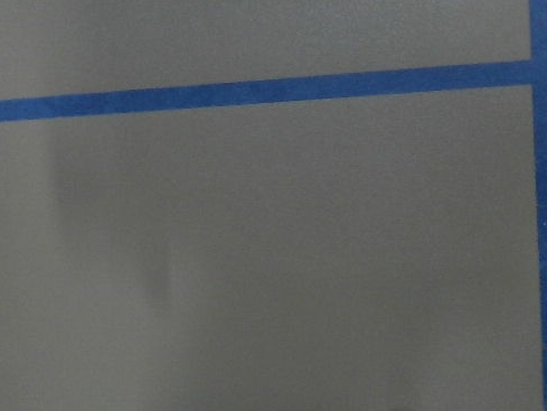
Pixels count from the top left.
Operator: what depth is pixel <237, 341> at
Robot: ~23.1 cm.
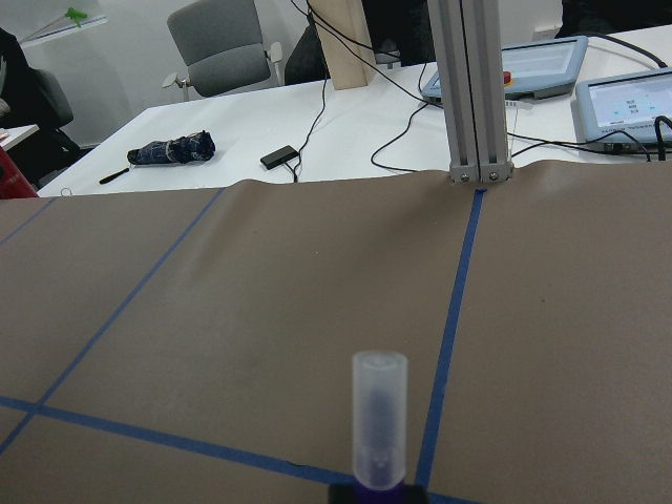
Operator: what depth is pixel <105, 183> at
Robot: ~121.2 cm.
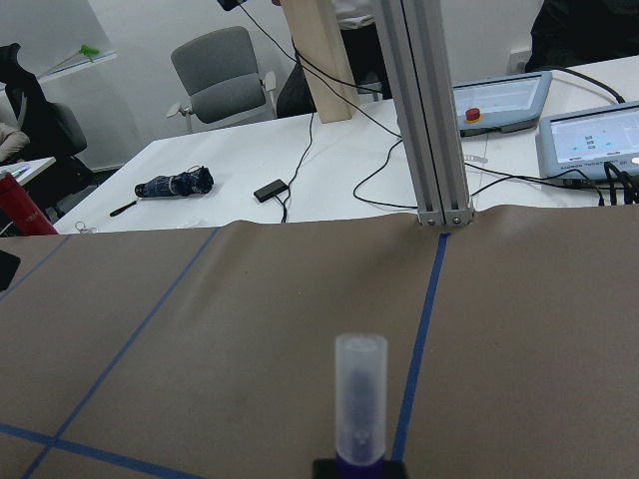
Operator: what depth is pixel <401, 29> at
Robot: ~46.9 cm.
